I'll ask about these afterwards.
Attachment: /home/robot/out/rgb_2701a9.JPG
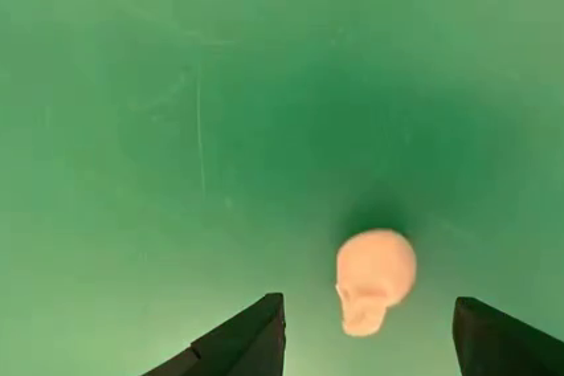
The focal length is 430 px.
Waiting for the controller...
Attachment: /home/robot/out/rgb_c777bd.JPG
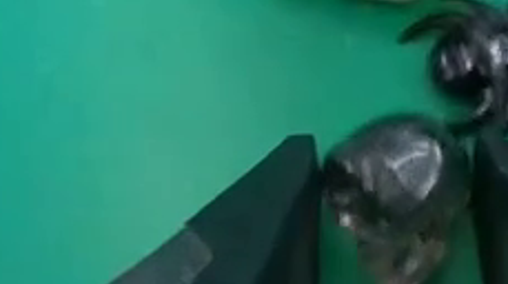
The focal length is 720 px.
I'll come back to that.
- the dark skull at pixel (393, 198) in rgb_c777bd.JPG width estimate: 0.020 m.
